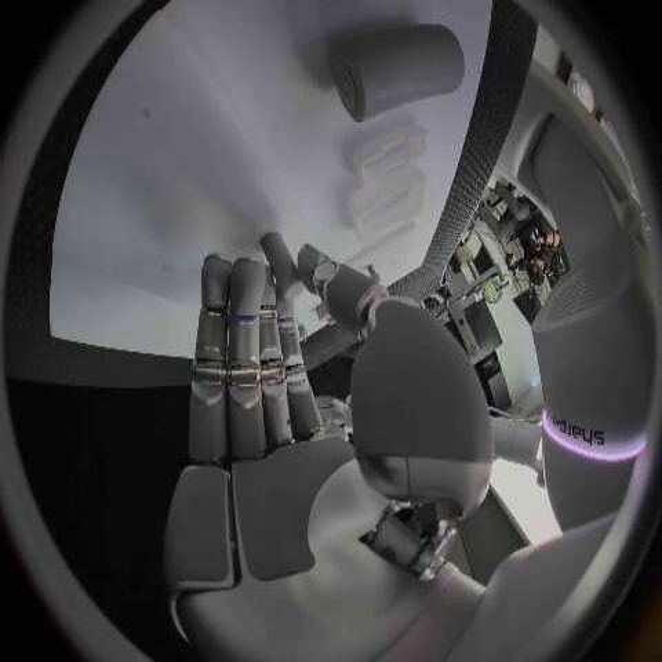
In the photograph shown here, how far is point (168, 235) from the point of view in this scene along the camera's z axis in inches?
3.26

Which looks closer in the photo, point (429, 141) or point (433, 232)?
point (429, 141)

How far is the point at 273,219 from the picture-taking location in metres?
0.120

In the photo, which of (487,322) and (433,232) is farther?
(487,322)

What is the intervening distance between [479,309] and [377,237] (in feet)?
4.478

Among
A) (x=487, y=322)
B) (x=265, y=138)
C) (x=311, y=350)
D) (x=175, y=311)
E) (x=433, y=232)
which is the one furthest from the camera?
(x=487, y=322)

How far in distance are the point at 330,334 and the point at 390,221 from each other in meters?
0.298

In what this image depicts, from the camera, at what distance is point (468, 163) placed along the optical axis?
138mm

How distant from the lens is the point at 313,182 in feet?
0.357

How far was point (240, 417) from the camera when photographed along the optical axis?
7.5 centimetres

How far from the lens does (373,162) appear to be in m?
0.110

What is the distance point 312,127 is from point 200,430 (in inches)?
5.22

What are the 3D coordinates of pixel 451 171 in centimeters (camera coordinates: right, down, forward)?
(13.3, -13.4, 14.2)

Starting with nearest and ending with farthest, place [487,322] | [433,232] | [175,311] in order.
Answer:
1. [175,311]
2. [433,232]
3. [487,322]

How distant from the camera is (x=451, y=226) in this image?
257 mm

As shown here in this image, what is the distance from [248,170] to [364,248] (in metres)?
0.147

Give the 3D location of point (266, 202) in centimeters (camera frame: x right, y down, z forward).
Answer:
(-3.8, -6.6, 10.5)

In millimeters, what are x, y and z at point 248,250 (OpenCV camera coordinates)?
(-59, -49, 130)

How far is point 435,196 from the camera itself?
0.555ft

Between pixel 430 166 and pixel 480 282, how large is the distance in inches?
51.07

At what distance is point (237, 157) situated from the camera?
0.074 m

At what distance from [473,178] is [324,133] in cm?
21.9
